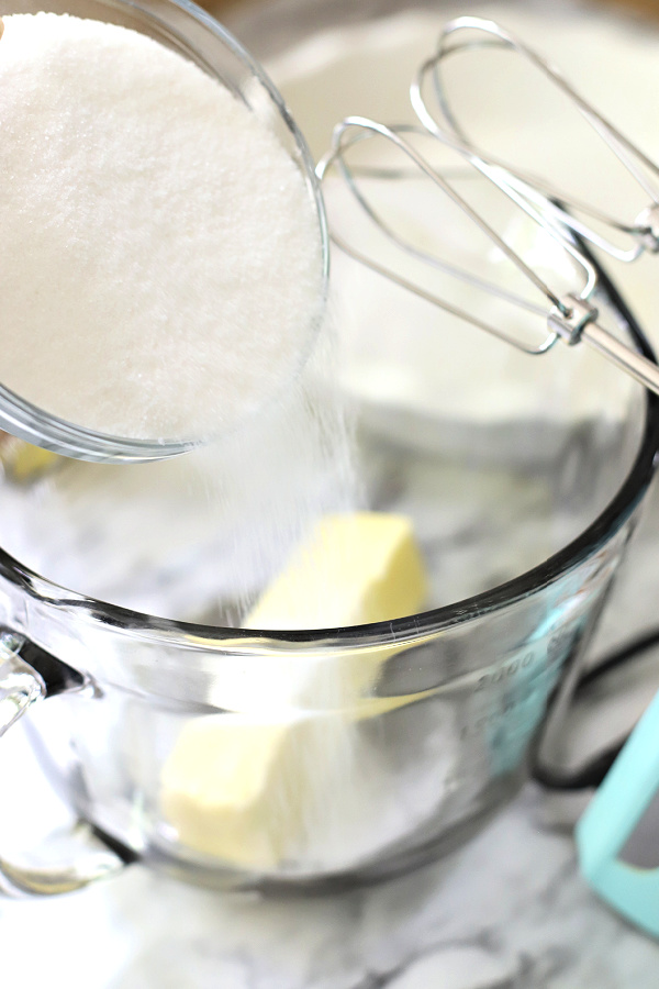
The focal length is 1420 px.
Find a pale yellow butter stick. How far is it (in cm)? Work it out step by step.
Pixel: (297, 753)
Opposite edges: (214, 855), (392, 515)
Apparent size = sqrt((392 - 214)^2 + (855 - 515)^2) = 384 px
Real size ≈ 10.0 cm
Distance from the camera = focal length * real size / apparent size = 1420 * 10.0 / 384 = 37.0 cm
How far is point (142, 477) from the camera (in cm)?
48.8
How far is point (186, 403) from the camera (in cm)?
34.3
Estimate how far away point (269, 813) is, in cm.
36.8
